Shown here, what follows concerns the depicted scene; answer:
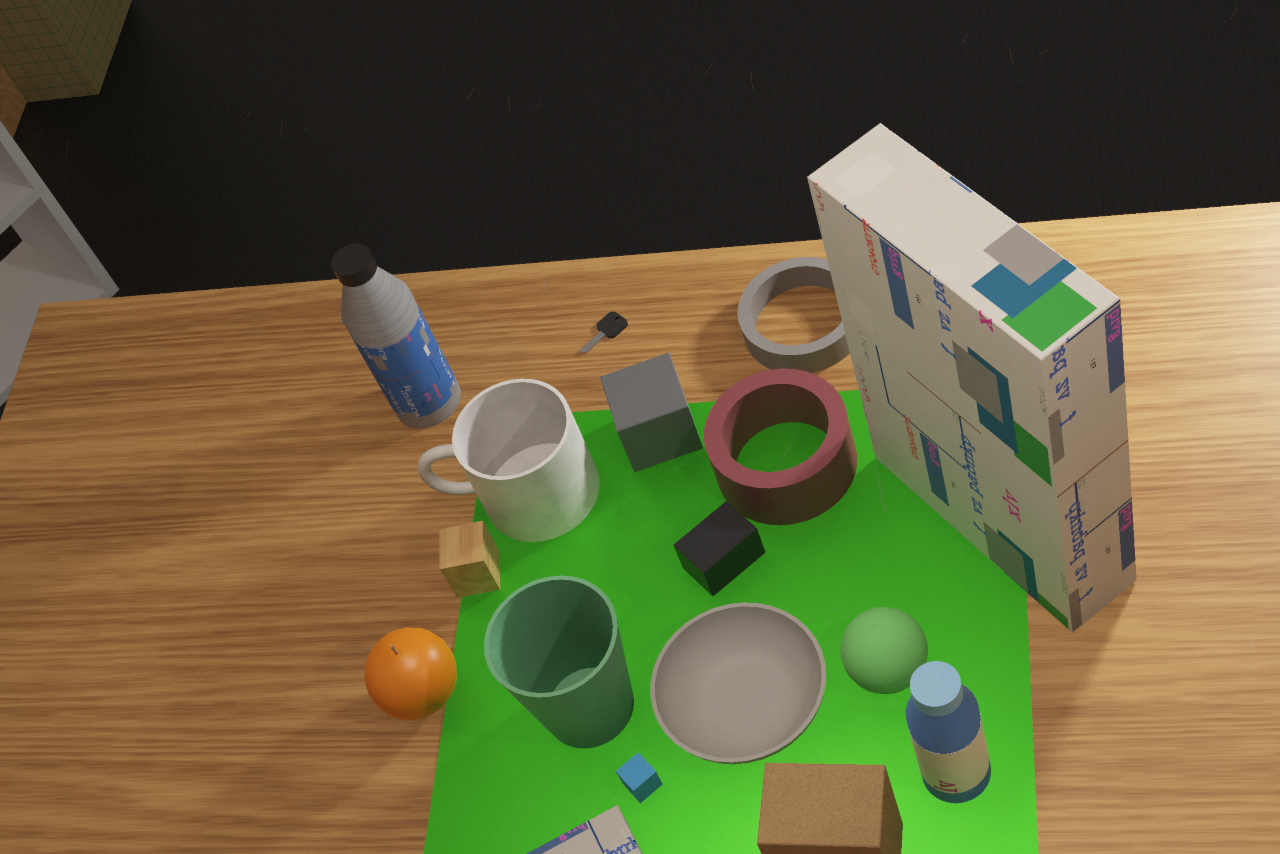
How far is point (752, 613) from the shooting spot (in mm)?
1302

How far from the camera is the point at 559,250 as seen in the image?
2.88 metres

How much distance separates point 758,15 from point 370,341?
1802 mm

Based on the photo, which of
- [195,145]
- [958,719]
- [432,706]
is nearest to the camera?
[958,719]

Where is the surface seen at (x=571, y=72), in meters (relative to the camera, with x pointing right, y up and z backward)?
(-0.110, 0.569, -3.096)

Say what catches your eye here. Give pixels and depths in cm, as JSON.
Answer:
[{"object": "cup", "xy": [559, 654], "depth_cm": 131.7}, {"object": "block", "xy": [719, 548], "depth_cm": 133.0}]

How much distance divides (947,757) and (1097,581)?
0.17 meters

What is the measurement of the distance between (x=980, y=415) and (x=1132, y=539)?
0.516ft

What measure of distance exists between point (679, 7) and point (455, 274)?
5.411 ft

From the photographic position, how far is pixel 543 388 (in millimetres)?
1390

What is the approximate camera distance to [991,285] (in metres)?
1.07

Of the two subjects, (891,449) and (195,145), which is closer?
(891,449)

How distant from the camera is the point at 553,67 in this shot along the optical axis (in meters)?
3.11

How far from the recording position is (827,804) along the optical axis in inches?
44.98

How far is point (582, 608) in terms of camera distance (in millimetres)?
1282

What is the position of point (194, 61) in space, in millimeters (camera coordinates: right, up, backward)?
(-771, 633, -3338)

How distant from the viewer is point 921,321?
1141mm

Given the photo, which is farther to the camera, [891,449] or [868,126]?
[868,126]
